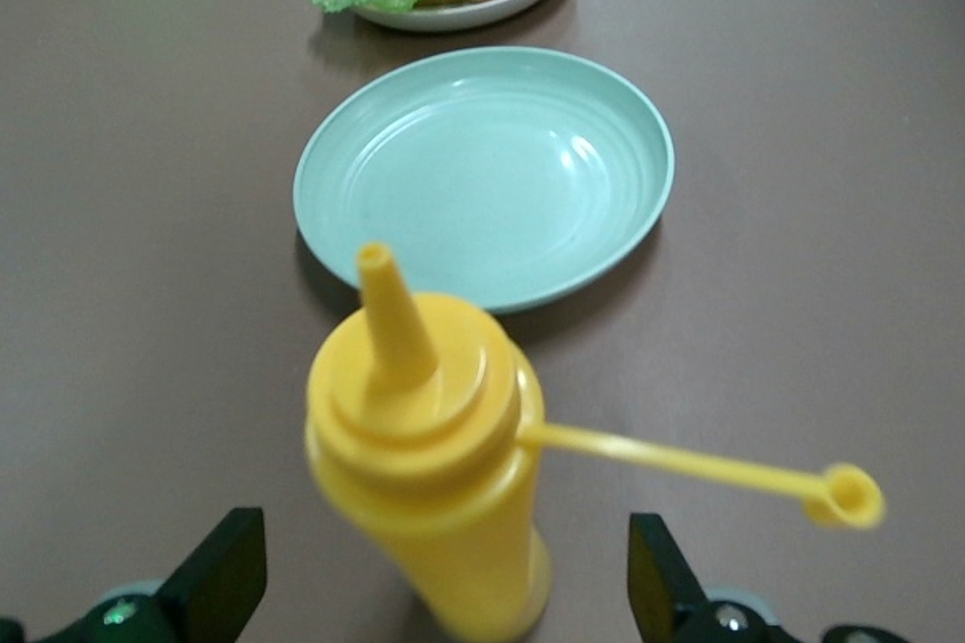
Query: Say whether the arm needs to shift left or right to align with the mint green plate at (512, 169).
[1] right [2] left
Result: 1
Query: How far forward is the mint green plate at (512, 169), measured from the fingertips along where the gripper points?
[1] 106 mm [2] 199 mm
Result: 2
Query: How far laterally do the gripper fingers have to travel to be aligned with the bottle at (422, 393)? Use mm.
Result: left 2 mm
Query: Depth reading at the bottle at (422, 393)?
[1] 109 mm [2] 68 mm
Result: 1
